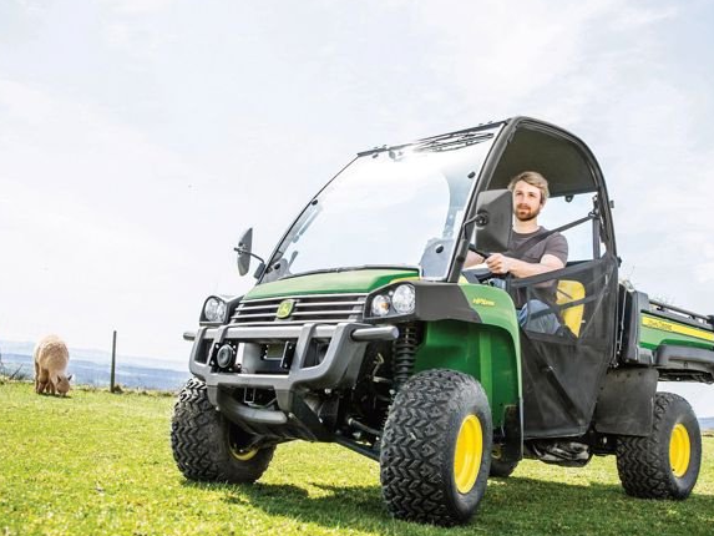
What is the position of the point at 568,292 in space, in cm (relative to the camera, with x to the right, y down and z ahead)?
(167, 19, 623)

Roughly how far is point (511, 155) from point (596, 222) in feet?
3.09

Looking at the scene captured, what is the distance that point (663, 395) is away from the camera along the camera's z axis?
7568 mm

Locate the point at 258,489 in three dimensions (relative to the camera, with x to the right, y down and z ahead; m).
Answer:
(-0.70, 1.58, 5.79)

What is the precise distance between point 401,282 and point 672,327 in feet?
13.2

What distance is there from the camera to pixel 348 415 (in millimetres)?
5126

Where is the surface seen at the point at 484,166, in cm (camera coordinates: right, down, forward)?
(88, -70, 547)

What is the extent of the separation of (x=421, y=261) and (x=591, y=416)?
2.45m

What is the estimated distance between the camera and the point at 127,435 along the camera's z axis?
31.9 feet

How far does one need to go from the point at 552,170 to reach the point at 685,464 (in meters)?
3.29

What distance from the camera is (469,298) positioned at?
16.1ft

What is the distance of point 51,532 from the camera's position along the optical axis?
3.82 m

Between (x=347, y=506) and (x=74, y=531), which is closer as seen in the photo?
(x=74, y=531)

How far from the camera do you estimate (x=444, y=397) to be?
4498 millimetres

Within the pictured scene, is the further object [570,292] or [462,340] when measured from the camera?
[570,292]

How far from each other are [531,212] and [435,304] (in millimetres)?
2112

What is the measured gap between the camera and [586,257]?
668cm

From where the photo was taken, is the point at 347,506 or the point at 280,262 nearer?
the point at 347,506

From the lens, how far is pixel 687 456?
7.80m

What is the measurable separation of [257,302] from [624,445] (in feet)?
12.6

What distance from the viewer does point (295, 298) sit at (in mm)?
5174

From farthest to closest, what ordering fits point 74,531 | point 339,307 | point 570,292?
1. point 570,292
2. point 339,307
3. point 74,531

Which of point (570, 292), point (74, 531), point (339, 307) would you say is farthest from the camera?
point (570, 292)
